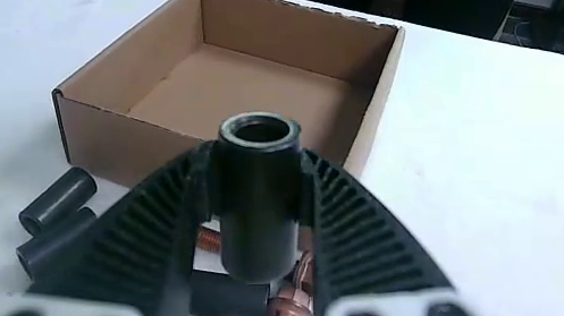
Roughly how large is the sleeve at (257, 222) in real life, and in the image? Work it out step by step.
True size ≈ 4.3 cm
Edges: (254, 282), (264, 112)
Size in pixels = √((264 − 254)² + (282 − 112)²) = 170 px
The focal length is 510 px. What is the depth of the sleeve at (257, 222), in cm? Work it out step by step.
Depth = focal length × true size ÷ size in pixels = 510 × 4.3 ÷ 170 = 12.9 cm
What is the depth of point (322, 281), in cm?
8.4
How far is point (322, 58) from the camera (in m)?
0.366
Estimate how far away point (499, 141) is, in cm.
32.8
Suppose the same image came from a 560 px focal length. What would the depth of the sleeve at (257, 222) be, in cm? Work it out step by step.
Depth = focal length × true size ÷ size in pixels = 560 × 4.3 ÷ 170 = 14.2 cm
